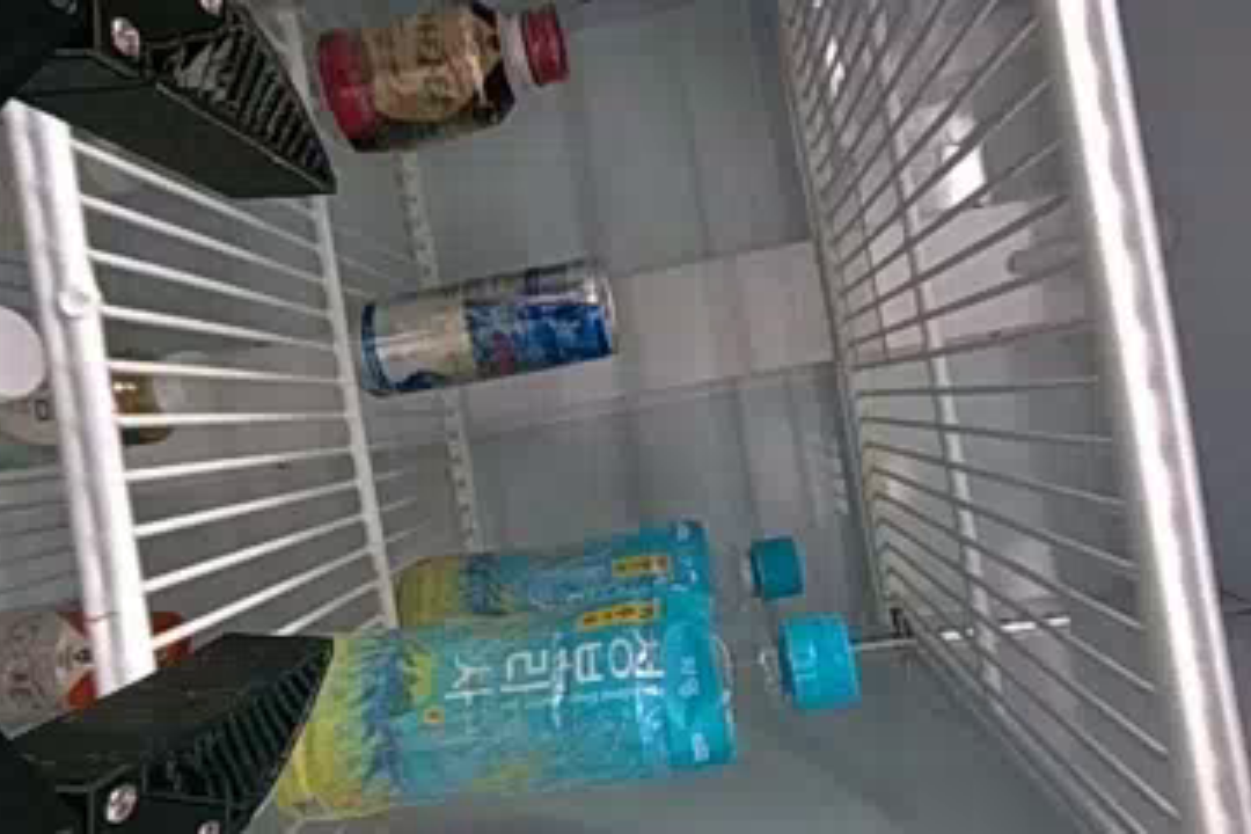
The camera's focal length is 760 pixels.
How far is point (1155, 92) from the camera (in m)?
0.44
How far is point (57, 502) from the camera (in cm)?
55.2
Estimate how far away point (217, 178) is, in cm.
15.8
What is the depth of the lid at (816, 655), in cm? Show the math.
Real size ≈ 2.9 cm
Edge pixels: (812, 618), (823, 708)
Size in pixels = √((823 - 812)² + (708 - 618)²) = 91 px
Distance from the camera = focal length × real size / size in pixels = 760 × 2.9 / 91 = 24.2 cm
